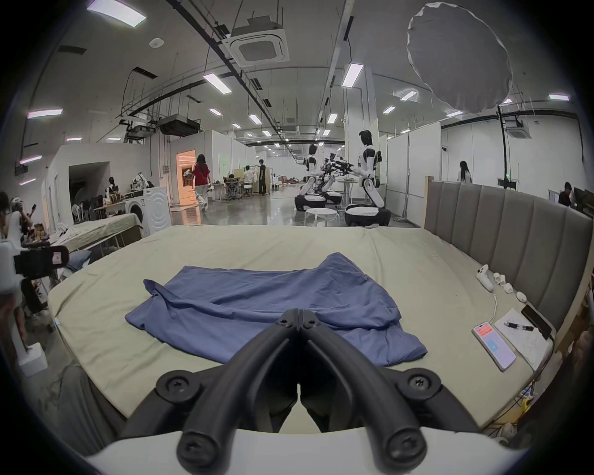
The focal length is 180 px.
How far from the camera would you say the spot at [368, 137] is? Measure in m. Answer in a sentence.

From where the picture was taken, the spot at [368, 137] is about 2.25 meters away.

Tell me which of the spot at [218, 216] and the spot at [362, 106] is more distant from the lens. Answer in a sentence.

Depth comparison of the spot at [218, 216] and the spot at [362, 106]: the farther is the spot at [362, 106].

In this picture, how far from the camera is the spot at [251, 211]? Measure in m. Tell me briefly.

The spot at [251, 211] sits 4.47 meters from the camera.

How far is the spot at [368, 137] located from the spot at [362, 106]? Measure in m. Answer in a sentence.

The real-world distance between the spot at [368, 137] and the spot at [362, 106] is approximately 4.21 meters.

